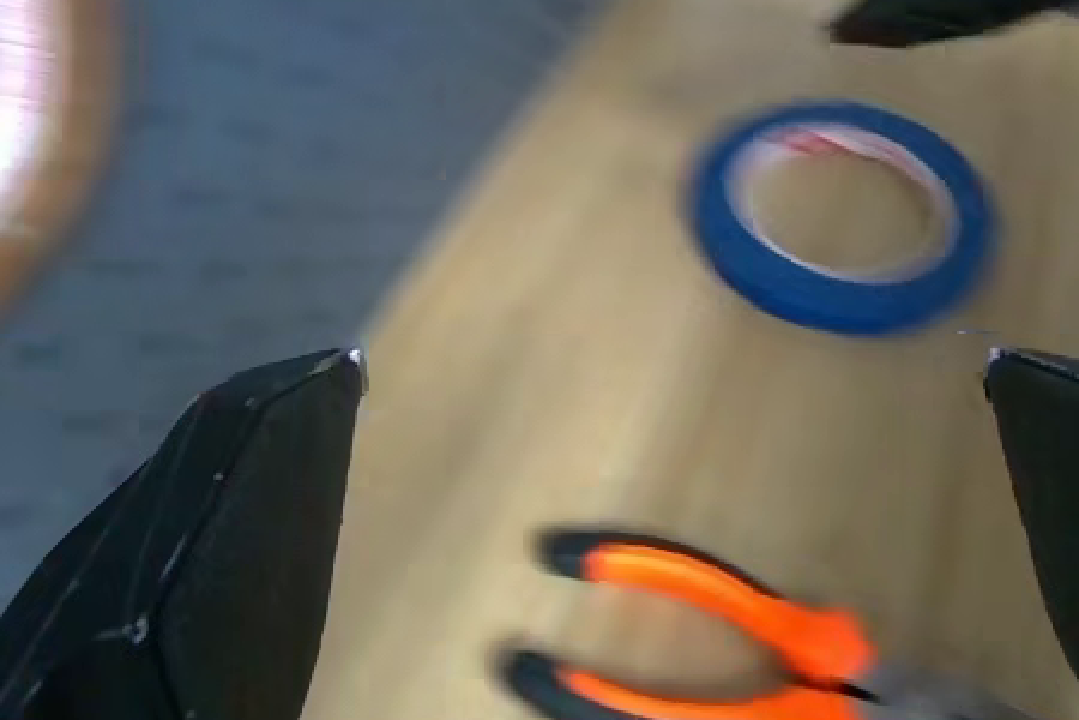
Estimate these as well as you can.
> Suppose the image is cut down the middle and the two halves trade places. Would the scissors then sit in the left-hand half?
yes
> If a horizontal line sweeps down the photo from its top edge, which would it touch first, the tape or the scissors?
the tape
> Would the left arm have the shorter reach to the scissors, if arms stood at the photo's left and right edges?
no
